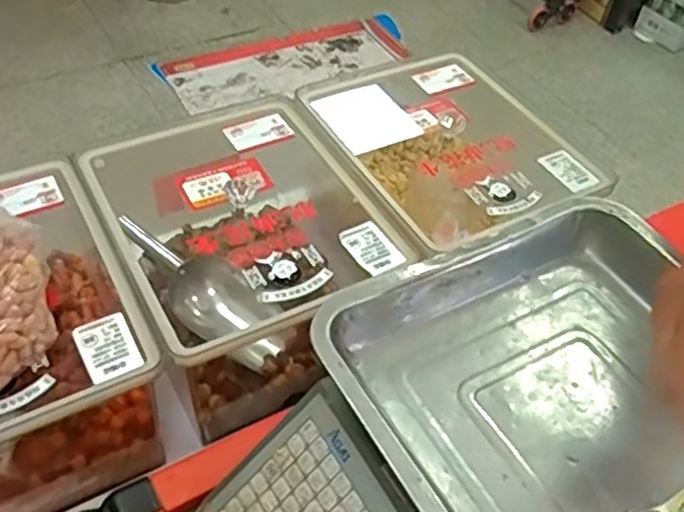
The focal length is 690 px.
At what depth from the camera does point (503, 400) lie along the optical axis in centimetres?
46.5

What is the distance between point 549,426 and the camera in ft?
1.491

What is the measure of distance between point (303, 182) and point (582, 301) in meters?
0.517

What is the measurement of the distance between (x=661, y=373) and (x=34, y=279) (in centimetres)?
45.1

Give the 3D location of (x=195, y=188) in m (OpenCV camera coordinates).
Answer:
(-0.151, -0.070, 0.715)

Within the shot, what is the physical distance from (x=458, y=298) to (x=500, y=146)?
35.8cm

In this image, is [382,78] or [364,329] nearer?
[364,329]

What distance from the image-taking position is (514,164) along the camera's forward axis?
2.561 feet

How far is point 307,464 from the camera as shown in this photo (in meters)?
0.484

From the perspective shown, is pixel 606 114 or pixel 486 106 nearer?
pixel 486 106

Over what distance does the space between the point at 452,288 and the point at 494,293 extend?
40mm

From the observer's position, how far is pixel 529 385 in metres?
0.474

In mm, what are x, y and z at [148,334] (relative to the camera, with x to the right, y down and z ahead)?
(-159, 65, 569)

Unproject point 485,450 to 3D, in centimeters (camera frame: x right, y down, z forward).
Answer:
(9.1, 12.3, 43.8)

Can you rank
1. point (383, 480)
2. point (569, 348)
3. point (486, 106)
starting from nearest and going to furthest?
1. point (383, 480)
2. point (569, 348)
3. point (486, 106)

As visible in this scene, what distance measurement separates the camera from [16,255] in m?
0.549

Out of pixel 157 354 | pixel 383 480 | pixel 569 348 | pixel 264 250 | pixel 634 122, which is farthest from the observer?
pixel 634 122

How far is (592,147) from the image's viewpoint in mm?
2403

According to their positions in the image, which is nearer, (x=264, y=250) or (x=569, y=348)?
(x=569, y=348)

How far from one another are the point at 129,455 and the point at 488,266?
39.2cm

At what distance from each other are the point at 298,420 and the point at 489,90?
0.539m

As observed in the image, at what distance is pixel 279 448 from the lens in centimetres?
50.1

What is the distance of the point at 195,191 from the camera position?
2.344 ft
